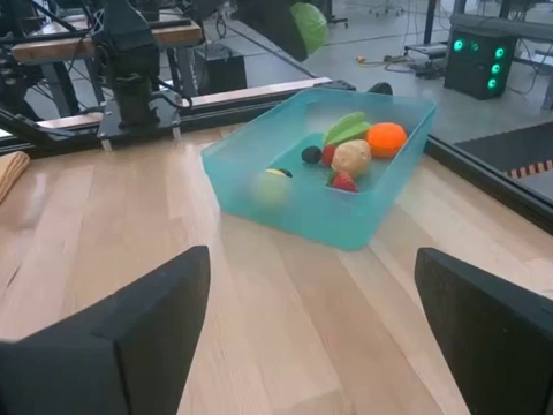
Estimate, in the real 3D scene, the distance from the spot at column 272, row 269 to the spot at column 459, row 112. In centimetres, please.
around 278.1 centimetres
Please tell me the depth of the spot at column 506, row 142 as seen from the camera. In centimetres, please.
around 224.3 centimetres
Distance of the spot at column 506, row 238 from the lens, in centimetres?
around 34.2 centimetres
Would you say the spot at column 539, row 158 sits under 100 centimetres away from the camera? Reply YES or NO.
NO
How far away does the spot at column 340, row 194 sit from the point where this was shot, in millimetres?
around 310 millimetres
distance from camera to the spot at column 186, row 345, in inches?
around 3.4 inches
